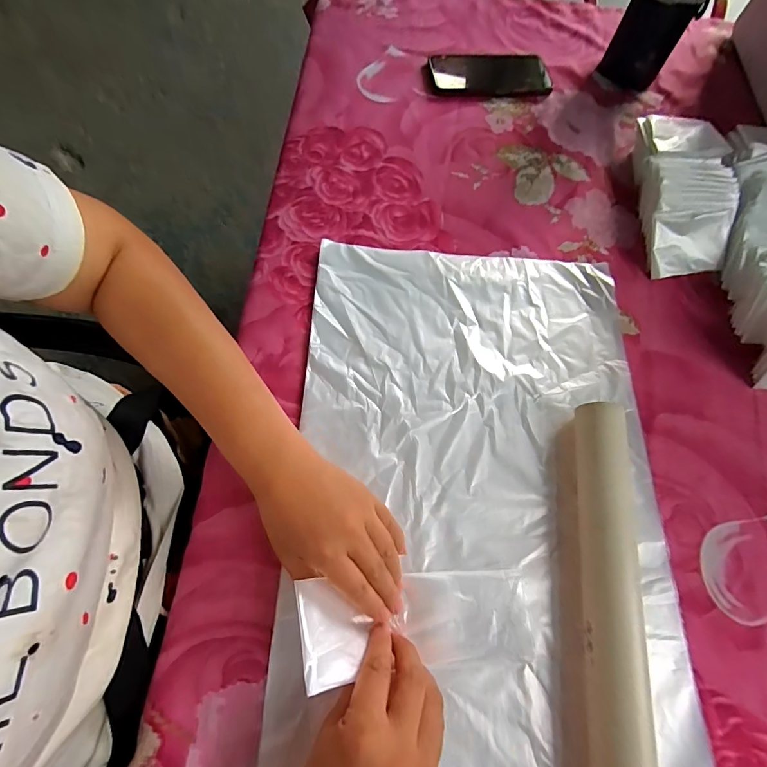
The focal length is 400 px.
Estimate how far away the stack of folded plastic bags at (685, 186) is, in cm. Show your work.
Endpoints: (679, 117), (697, 273)
True size ≈ 17.8 cm
Size in pixels = √((697 - 679)² + (273 - 117)²) = 157 px
Depth = focal length · true size / size in pixels = 400 · 17.8 / 157 = 45.4 cm
